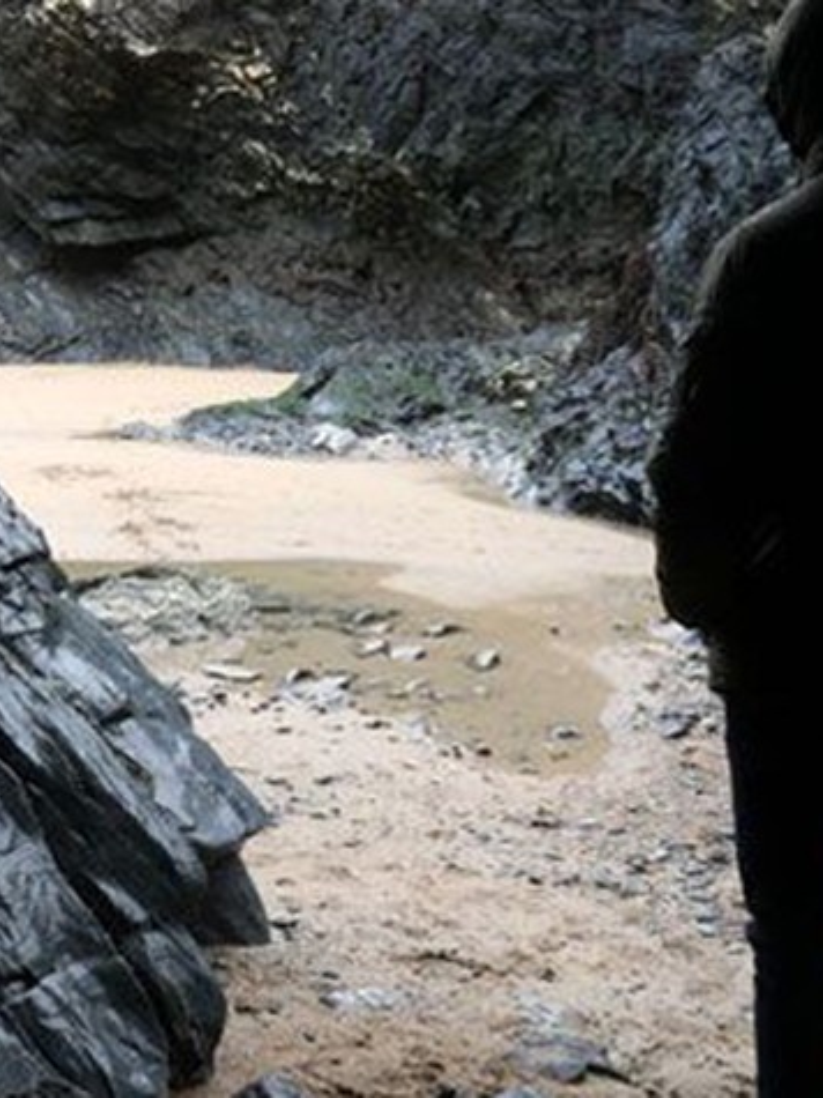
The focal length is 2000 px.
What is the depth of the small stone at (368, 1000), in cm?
406.6
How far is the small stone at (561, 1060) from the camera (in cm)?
379.9
